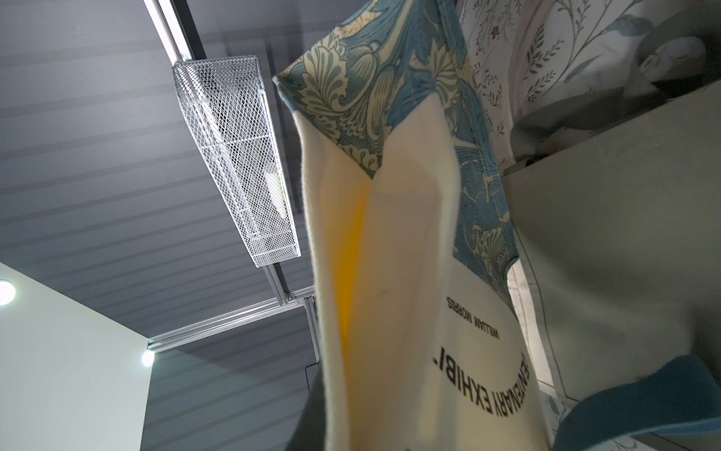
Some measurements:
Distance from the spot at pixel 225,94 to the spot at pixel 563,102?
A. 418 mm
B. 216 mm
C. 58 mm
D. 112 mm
A.

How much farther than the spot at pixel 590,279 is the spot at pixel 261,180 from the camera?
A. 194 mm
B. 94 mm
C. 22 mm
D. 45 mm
A.

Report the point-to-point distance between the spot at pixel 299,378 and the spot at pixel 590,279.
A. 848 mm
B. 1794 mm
A.

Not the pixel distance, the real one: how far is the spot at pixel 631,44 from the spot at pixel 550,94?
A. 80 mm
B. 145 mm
A.

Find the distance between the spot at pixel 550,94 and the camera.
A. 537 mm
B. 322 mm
B.

